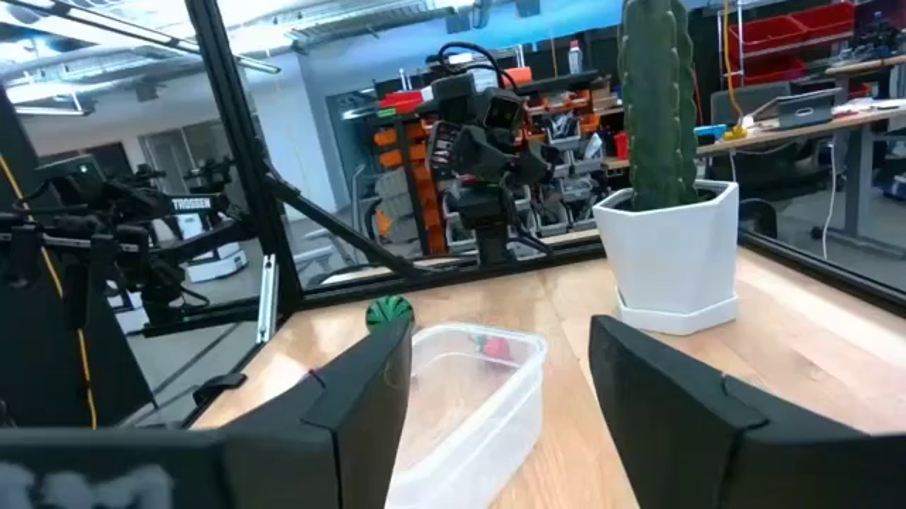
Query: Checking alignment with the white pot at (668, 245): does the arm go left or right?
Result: right
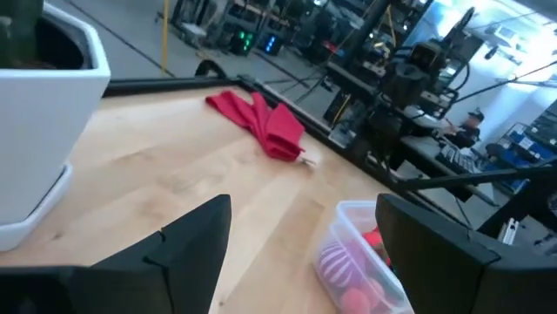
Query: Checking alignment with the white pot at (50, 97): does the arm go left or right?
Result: left
